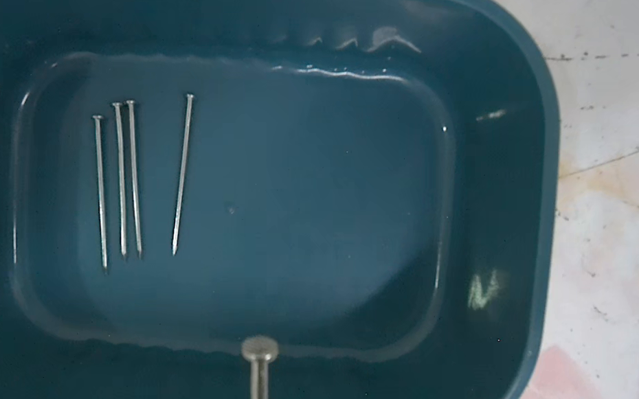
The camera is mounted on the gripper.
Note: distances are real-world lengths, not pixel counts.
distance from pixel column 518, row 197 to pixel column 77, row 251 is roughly 8 inches
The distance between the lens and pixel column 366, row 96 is 9 inches.
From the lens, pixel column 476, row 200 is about 9 inches away.
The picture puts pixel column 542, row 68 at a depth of 7 inches.
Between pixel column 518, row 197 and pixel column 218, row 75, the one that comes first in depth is pixel column 518, row 197.
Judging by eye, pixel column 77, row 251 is 9 inches from the camera.
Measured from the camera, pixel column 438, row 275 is 9 inches away.
